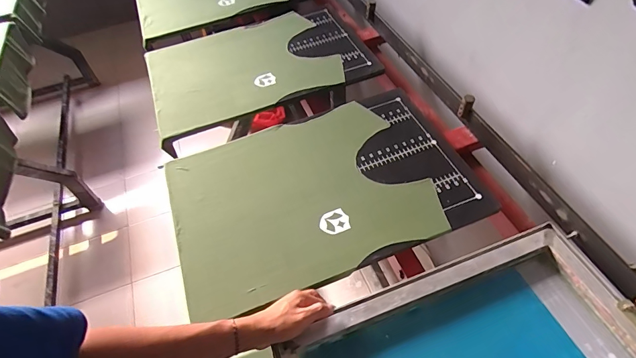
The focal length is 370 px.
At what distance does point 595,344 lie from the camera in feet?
1.84

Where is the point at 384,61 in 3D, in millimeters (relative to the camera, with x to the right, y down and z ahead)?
(209, -368, 1170)

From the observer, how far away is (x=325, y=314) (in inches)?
21.65

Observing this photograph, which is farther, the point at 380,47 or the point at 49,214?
the point at 49,214

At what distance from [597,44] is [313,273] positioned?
630 millimetres

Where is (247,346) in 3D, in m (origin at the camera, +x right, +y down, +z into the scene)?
(-0.098, 0.233, 0.520)

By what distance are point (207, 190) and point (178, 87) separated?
0.41 m

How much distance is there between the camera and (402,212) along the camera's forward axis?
0.72m

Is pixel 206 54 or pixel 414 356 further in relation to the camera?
pixel 206 54

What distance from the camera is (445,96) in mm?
960

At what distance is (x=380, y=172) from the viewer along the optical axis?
2.659 ft

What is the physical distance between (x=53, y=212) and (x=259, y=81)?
1637 mm

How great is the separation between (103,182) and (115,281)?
0.68 m

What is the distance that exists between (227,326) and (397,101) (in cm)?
65.9

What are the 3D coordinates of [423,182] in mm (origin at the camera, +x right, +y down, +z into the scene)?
(219, 6, 775)

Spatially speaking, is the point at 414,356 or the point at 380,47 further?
the point at 380,47

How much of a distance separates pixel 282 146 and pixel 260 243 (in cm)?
23.8

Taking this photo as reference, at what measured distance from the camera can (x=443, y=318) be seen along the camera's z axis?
59.1 centimetres

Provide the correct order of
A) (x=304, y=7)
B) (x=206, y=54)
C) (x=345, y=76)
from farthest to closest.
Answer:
(x=304, y=7) → (x=206, y=54) → (x=345, y=76)

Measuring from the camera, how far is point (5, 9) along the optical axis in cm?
156.4

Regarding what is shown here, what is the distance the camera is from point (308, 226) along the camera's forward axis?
722 millimetres

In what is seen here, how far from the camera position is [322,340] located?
57.4cm

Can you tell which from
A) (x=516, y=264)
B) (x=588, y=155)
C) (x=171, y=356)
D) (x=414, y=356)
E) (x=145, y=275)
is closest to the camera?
(x=171, y=356)
